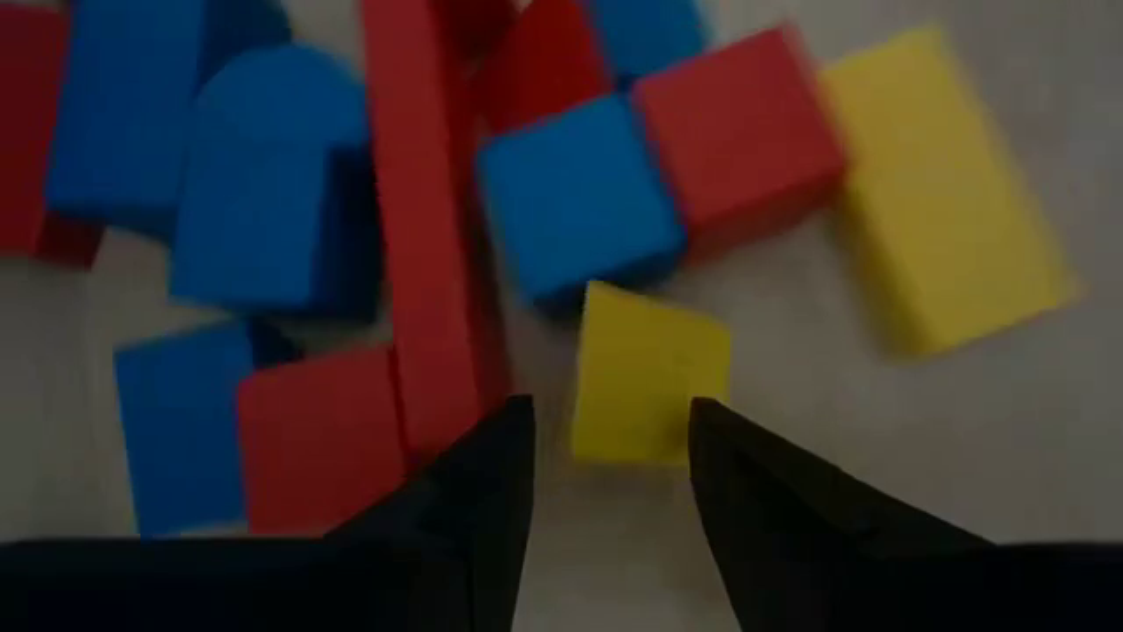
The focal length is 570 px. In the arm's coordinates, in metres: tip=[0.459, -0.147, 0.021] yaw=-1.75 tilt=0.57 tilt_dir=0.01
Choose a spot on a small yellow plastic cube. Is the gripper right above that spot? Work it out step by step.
Small yellow plastic cube: at (648, 373)
Going straight down, the gripper lands at: (618, 419)
Error right in the image ≈ 0.006 m
Error up in the image ≈ 0.009 m
Image right, in the arm's axes = (cos(yaw), sin(yaw)) = (cos(-1.75), sin(-1.75)) = (-0.178, -0.984)
Image up, in the arm's axes = (-sin(yaw), cos(yaw)) = (0.984, -0.178)
Move = error right × image right + error up × image up = 0.006 × (-0.178, -0.984) + 0.009 × (0.984, -0.178) = (0.008, -0.008) m
Goal = tip + move = (0.459, -0.147) + (0.008, -0.008) = (0.467, -0.155) m
Distance to move = √(0.008² + (-0.008)²) = 0.011 m
Lined up (within 0.02 m)? 0.011 < 0.02, so yes
